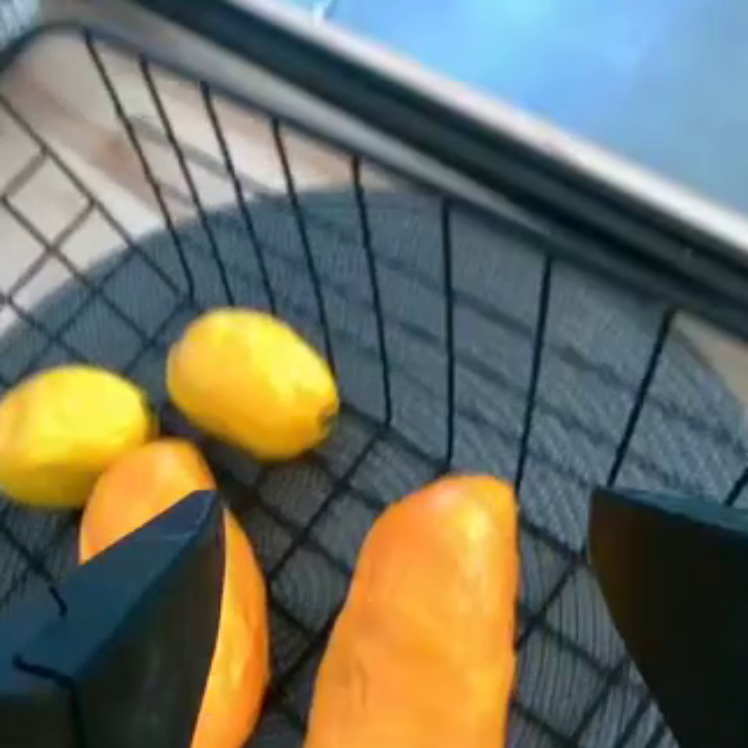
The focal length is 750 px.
Input: Suppose each object is pasted where the other one was. Is the orange toy mango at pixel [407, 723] now to the left or right of the yellow lemon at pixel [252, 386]?
Output: left
Input: If you sort the orange toy mango and the yellow lemon by negative x ascending, which is at index 0, the orange toy mango or the yellow lemon?
Output: the orange toy mango
Input: With a dark bar growing down from the image's top, would the yellow lemon stay uncovered longer than the orange toy mango?
Output: no
Input: If a horizontal line swept up the image from its bottom edge, which would it touch first, the orange toy mango or the yellow lemon?
Output: the orange toy mango
